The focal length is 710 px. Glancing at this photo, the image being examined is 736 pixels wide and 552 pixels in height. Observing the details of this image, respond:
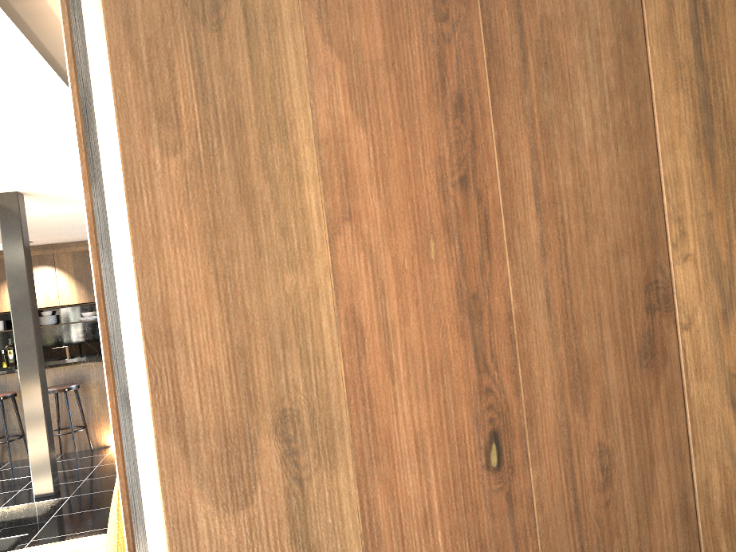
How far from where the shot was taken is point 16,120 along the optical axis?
13.4 ft

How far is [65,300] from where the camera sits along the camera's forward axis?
10.9m

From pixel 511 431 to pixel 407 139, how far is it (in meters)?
0.52

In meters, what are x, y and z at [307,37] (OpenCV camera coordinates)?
(-0.10, -0.38, 1.15)

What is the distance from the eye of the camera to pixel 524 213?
120 cm

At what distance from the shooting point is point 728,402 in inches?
49.5

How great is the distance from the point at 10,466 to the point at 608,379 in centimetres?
789

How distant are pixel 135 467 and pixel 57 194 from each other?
19.7 ft

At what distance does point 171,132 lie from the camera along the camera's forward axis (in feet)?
3.63

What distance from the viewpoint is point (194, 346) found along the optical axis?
110cm

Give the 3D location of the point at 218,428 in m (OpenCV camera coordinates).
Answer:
(-0.23, 0.24, 1.10)

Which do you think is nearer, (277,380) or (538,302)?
(277,380)

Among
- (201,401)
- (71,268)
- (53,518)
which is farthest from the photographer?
(71,268)

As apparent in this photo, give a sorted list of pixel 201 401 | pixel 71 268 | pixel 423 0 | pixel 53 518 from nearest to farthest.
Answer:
1. pixel 201 401
2. pixel 423 0
3. pixel 53 518
4. pixel 71 268

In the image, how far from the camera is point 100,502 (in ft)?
19.1

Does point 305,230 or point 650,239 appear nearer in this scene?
point 305,230

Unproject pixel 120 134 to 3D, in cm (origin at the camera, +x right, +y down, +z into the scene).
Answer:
(-38, -22, 109)

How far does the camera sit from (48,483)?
6231mm

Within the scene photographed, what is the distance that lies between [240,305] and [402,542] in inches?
18.5

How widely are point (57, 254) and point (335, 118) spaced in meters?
10.9

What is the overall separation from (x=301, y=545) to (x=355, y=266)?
0.45 m

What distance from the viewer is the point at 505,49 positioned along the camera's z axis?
1.20m

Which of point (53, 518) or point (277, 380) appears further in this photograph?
point (53, 518)
